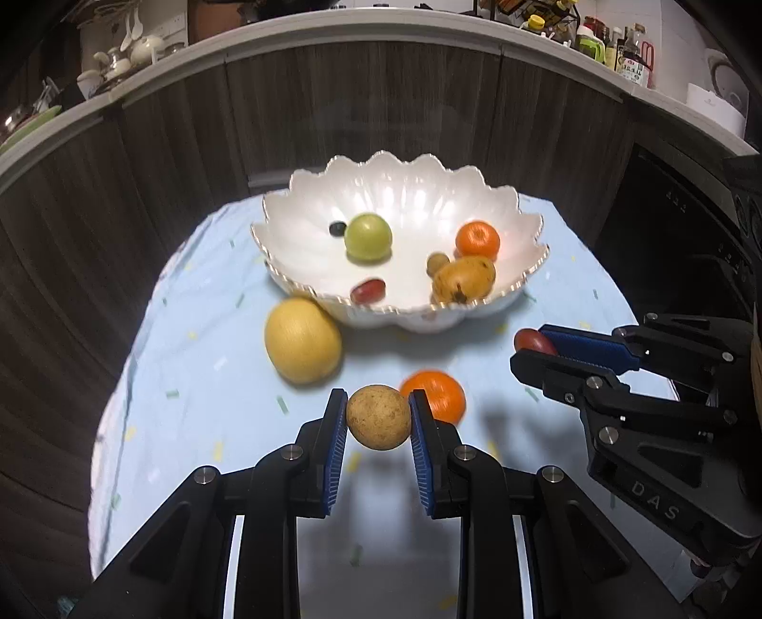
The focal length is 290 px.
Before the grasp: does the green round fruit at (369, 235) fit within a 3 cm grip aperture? no
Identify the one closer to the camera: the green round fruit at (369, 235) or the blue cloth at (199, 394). the blue cloth
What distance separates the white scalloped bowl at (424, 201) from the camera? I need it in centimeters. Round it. about 35 cm
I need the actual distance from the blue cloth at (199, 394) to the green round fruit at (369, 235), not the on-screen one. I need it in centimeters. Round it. about 21 cm
